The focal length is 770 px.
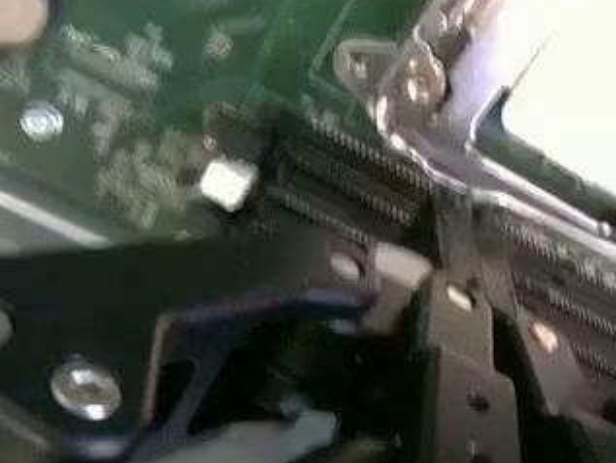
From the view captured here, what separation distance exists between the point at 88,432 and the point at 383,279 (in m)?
0.063

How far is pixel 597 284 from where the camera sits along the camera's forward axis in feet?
0.577

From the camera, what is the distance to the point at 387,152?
0.166m

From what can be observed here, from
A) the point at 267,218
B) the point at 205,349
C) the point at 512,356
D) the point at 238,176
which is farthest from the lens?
the point at 267,218

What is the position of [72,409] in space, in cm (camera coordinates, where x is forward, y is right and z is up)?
(6.9, -2.0, -1.6)

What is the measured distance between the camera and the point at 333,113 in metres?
0.164

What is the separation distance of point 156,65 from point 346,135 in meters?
0.041

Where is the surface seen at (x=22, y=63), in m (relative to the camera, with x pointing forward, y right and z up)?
(0.169, -0.058, 0.034)

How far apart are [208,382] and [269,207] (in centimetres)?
8.0

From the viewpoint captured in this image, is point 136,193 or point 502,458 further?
point 136,193

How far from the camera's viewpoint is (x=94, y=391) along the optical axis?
72 millimetres

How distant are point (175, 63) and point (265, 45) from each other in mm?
19

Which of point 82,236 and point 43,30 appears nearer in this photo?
point 43,30

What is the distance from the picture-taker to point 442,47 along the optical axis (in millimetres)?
148

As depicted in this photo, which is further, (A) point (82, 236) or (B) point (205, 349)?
(A) point (82, 236)

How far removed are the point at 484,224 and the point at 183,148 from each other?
0.223 ft

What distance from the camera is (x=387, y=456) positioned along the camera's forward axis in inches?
3.34

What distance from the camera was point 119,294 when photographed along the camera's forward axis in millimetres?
85

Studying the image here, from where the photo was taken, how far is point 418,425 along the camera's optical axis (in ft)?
0.271

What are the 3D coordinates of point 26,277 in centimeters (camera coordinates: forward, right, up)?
(8.2, -2.8, -0.5)

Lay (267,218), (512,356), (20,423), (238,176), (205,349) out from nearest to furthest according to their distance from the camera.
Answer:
(20,423) < (205,349) < (512,356) < (238,176) < (267,218)

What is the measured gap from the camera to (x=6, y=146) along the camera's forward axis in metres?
0.180

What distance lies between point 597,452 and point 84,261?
0.064 metres
